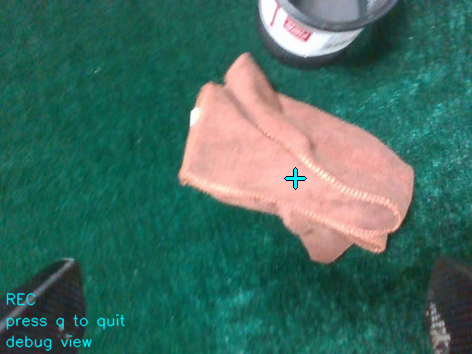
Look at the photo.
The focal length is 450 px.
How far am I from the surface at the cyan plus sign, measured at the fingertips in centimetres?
19.0 centimetres.

